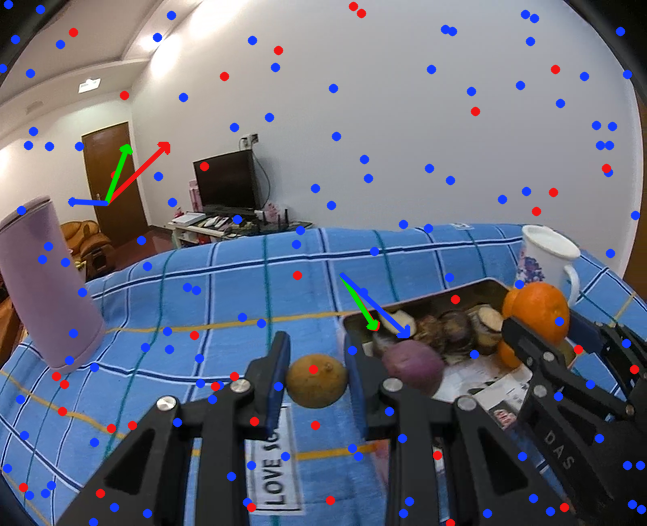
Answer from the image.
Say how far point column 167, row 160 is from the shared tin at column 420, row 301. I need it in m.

3.27m

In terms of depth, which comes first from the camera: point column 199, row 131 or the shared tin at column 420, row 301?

the shared tin at column 420, row 301

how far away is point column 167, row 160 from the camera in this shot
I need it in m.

2.41m

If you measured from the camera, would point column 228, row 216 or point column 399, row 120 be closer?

point column 399, row 120

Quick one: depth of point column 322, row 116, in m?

1.22m

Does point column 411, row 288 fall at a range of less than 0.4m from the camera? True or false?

true

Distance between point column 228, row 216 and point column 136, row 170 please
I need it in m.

2.98m

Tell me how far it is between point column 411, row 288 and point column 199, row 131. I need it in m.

2.42m

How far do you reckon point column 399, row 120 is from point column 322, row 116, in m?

0.46m

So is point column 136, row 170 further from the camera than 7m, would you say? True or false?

false

